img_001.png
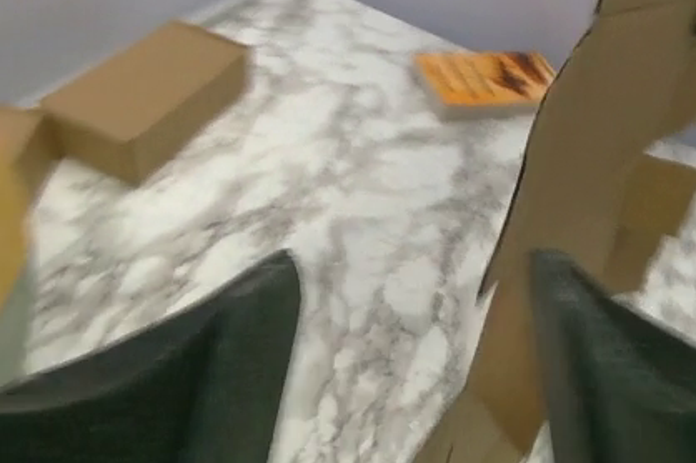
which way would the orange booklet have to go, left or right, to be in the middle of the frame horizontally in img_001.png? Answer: left
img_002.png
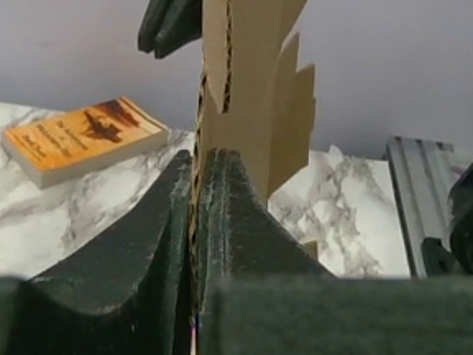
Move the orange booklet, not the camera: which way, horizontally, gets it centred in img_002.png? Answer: right
